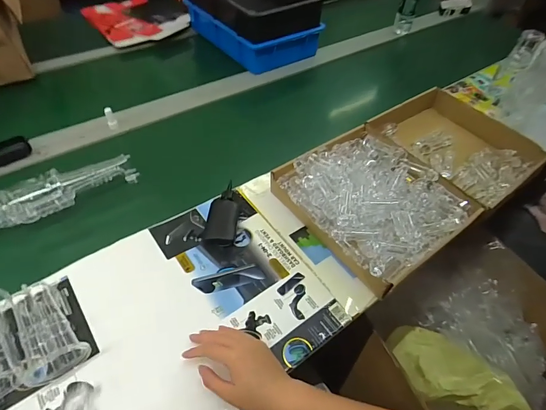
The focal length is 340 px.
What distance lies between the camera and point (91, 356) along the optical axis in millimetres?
483

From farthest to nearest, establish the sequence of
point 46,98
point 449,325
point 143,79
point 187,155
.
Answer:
point 143,79 → point 46,98 → point 187,155 → point 449,325

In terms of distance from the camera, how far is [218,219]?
63.8 centimetres

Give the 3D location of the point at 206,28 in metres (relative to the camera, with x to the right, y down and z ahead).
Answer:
(-0.209, -0.560, 1.101)

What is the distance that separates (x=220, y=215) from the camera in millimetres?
646

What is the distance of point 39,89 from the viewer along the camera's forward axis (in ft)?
3.31

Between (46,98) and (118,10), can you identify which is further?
(118,10)

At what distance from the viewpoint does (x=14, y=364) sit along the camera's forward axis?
1.474ft

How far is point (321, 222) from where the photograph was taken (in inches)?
22.57

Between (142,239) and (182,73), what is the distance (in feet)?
2.78

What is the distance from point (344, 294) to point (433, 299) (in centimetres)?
27.9

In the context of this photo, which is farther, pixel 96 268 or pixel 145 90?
pixel 145 90

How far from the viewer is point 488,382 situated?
55.7 centimetres

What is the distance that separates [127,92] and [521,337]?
1281mm

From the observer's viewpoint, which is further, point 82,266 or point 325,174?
point 325,174

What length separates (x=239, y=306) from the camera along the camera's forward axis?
1.769ft

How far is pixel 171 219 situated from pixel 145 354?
0.24 meters

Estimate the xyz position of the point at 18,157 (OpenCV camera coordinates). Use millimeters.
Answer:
(-533, -100, 748)

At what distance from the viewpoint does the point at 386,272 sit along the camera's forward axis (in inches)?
22.01

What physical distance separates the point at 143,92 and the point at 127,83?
2.66 inches

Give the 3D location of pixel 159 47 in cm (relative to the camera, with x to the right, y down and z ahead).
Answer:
(-37.5, -52.0, 115.8)

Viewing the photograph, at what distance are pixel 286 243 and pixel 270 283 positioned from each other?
0.276 ft

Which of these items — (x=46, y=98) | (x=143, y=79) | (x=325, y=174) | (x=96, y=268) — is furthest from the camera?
(x=143, y=79)
